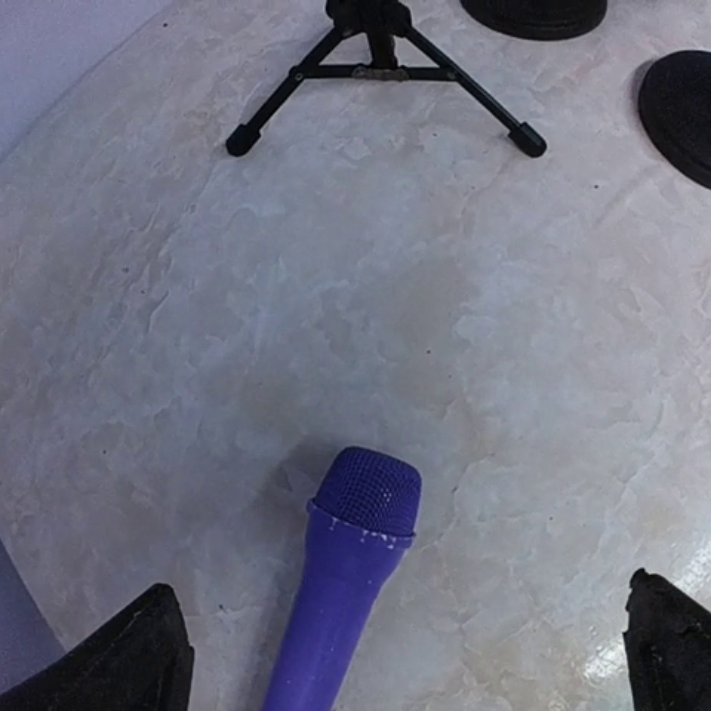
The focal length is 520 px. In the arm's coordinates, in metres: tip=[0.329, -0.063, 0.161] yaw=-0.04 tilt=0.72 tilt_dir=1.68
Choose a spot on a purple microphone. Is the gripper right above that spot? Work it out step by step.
Purple microphone: pixel (363, 510)
Spot straight below the gripper: (446, 539)
Gap right in the image ~ -0.031 m
Gap up in the image ~ 0.017 m
Image right, in the arm's axes = (cos(yaw), sin(yaw)) = (cos(-0.04), sin(-0.04)) = (0.999, -0.040)
Image up, in the arm's axes = (-sin(yaw), cos(yaw)) = (0.040, 0.999)
Move = gap right * image right + gap up * image up = -0.031 * (0.999, -0.040) + 0.017 * (0.040, 0.999) = (-0.030, 0.018) m
Target = tip + move = (0.329, -0.063) + (-0.030, 0.018) = (0.299, -0.045) m
Distance to move = sqrt((-0.030)**2 + 0.018**2) = 0.035 m
Lined up (within 0.02 m)? 0.035 >= 0.02, so no
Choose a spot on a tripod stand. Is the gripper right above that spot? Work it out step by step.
Tripod stand: pixel (384, 21)
Spot straight below the gripper: (446, 539)
Gap right in the image ~ -0.016 m
Gap up in the image ~ 0.262 m
Image right, in the arm's axes = (cos(yaw), sin(yaw)) = (cos(-0.04), sin(-0.04)) = (0.999, -0.040)
Image up, in the arm's axes = (-sin(yaw), cos(yaw)) = (0.040, 0.999)
Move = gap right * image right + gap up * image up = -0.016 * (0.999, -0.040) + 0.262 * (0.040, 0.999) = (-0.006, 0.262) m
Target = tip + move = (0.329, -0.063) + (-0.006, 0.262) = (0.323, 0.199) m
Distance to move = sqrt((-0.006)**2 + 0.262**2) = 0.262 m
Lined up (within 0.02 m)? 0.262 >= 0.02, so no
